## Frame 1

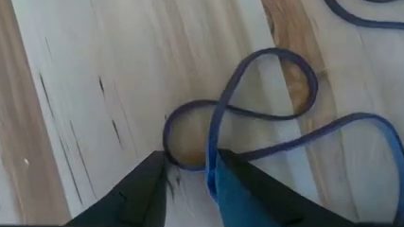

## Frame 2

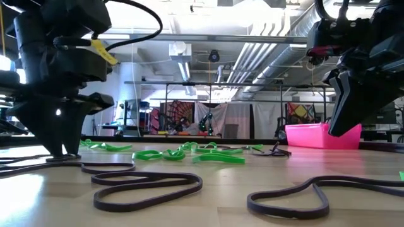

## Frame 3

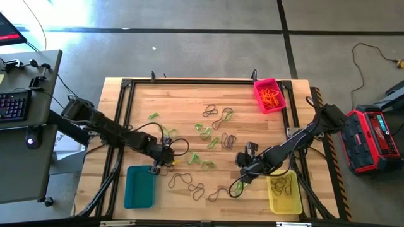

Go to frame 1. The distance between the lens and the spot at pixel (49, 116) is 4.0 inches.
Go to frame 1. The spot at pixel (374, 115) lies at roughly 4.5 inches from the camera.
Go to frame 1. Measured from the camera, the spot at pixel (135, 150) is 4.2 inches away.
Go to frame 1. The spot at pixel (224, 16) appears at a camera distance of 4.3 inches.
